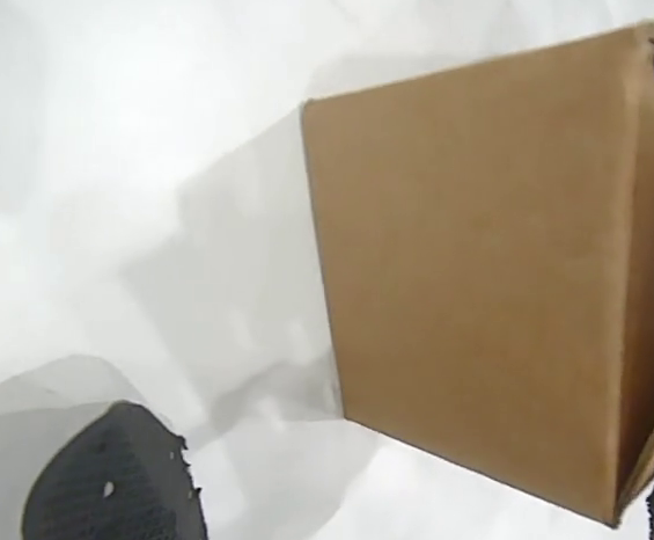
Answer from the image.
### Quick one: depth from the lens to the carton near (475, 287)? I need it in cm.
10.4 centimeters.

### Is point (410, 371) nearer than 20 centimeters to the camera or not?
Yes.

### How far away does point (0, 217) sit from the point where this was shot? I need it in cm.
10.1 centimeters.

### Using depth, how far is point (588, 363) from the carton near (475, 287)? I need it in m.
0.025 meters.

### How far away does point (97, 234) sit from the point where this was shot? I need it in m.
0.110 meters.

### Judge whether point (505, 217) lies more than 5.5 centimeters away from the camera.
Yes.

